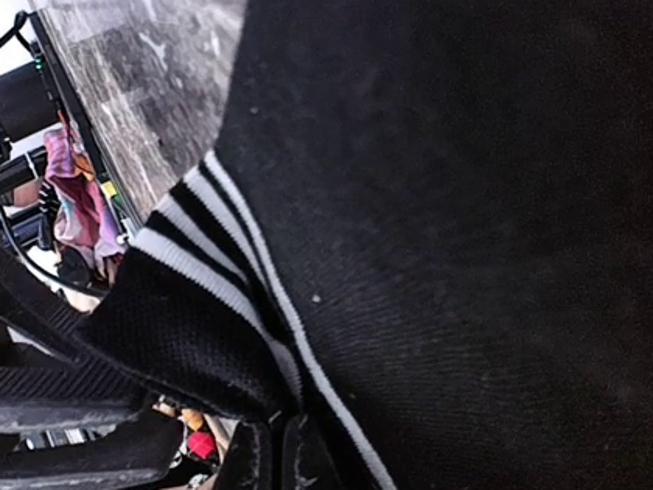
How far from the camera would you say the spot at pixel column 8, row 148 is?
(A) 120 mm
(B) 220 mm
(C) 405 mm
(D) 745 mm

(C) 405 mm

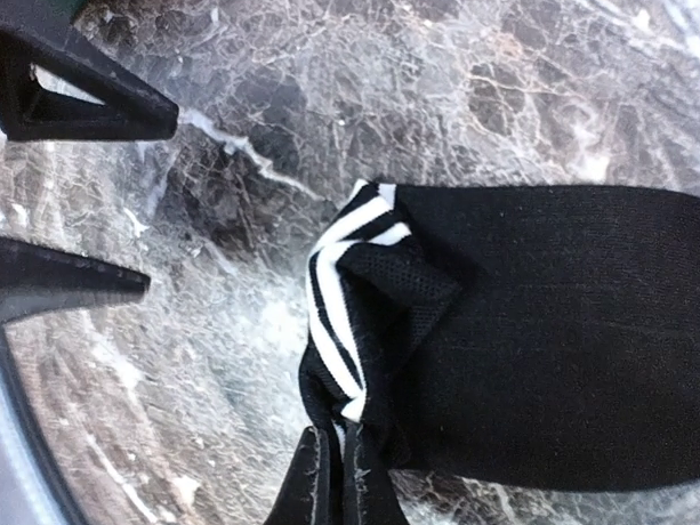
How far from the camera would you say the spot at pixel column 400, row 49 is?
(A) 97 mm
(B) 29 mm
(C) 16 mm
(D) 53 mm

(A) 97 mm

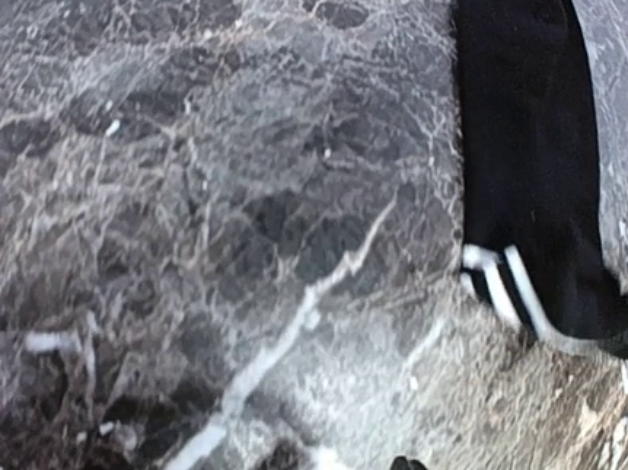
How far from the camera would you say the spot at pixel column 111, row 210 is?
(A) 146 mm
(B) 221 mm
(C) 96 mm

(C) 96 mm

